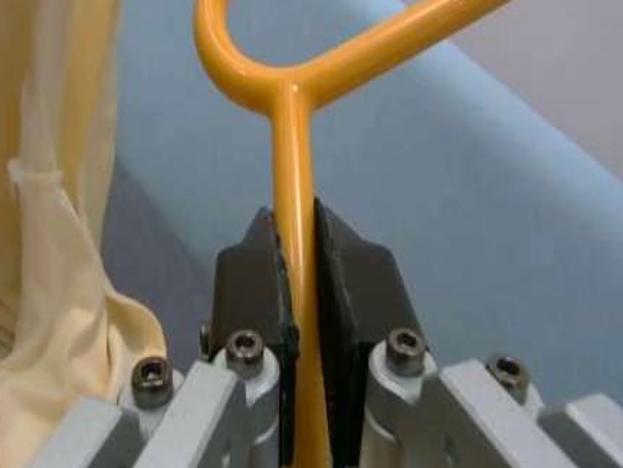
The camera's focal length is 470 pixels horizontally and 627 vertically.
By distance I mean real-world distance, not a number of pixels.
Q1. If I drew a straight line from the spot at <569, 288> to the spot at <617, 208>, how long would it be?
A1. 3 inches.

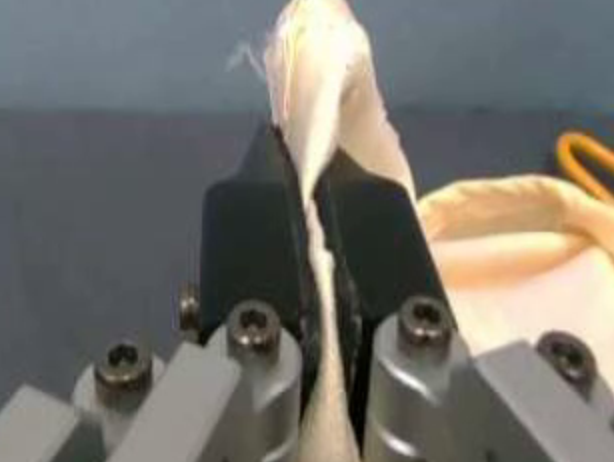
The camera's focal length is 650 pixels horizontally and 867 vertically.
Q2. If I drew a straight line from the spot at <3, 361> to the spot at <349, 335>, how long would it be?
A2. 10 inches.

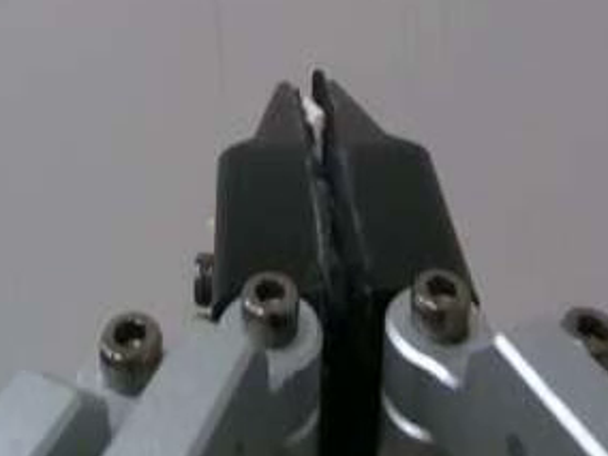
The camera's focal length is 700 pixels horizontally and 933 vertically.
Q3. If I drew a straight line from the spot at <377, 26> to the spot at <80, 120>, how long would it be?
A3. 14 inches.

